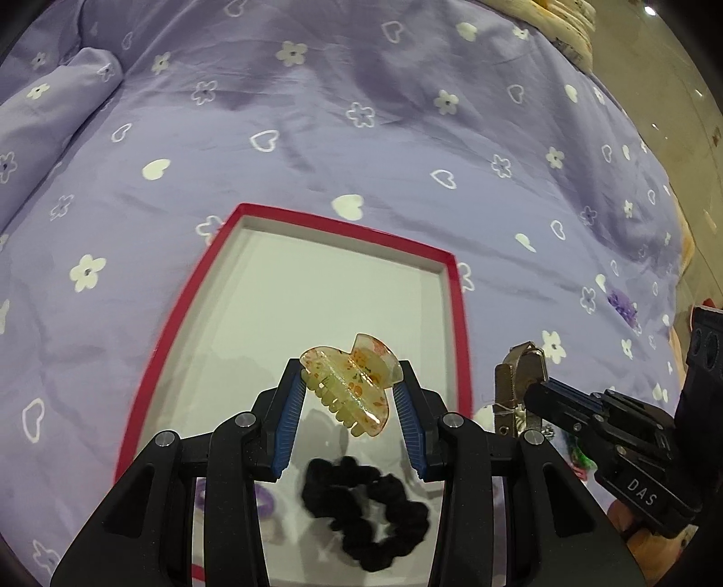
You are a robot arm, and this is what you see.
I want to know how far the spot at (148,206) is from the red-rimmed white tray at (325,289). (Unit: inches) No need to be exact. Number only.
8
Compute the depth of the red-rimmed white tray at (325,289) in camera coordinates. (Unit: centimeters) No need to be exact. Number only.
23
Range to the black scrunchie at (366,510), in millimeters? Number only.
133
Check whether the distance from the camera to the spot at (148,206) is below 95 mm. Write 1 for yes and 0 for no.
0
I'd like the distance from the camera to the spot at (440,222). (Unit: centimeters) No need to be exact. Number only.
31
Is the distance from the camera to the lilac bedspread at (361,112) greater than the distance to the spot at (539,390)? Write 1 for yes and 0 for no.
1
